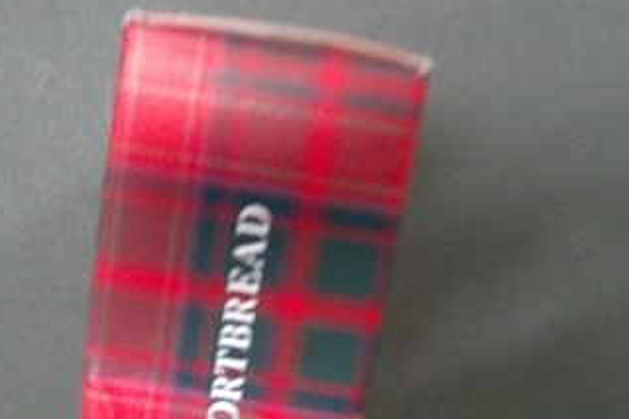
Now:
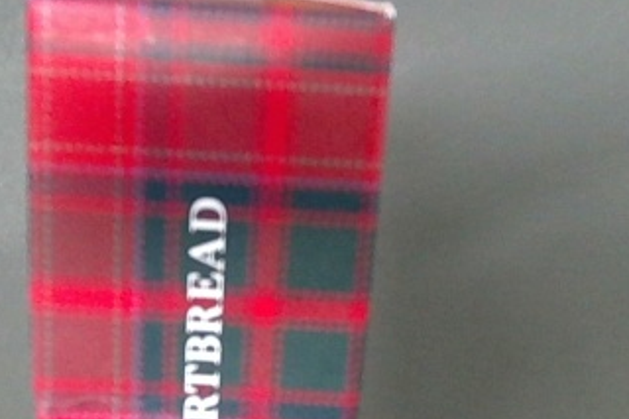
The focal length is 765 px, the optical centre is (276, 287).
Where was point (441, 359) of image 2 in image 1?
[566, 327]
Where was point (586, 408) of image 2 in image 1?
out of view
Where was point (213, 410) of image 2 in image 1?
moved
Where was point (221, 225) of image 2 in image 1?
moved
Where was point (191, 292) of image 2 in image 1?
moved
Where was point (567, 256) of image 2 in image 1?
out of view
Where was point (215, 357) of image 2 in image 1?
moved
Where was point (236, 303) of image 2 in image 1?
moved
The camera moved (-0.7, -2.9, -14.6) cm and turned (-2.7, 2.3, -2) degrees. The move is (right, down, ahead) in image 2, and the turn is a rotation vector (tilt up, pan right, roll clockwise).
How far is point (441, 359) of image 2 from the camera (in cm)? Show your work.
In image 1: (566, 327)
Lens distortion: small
With the camera's turn undone = (566, 327) rotated by (2.7, -2.3, 2) degrees = (530, 300)
Shift in x = 530 - 441 = 89 px
Pixels from centre = 530 - 276 = 254 px
Depth = (focal length * move right - pixels from centre * move ahead) / shift = (765 * (-0.7) - 254 * (-14.6)) / 89 = (-535.5 - (-3708.4)) / 89 = 3172.9 / 89 = 35.7 cm
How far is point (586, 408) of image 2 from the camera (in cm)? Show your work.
In image 1: out of view, so can't triangulate
Estimated depth: about 36.3 cm
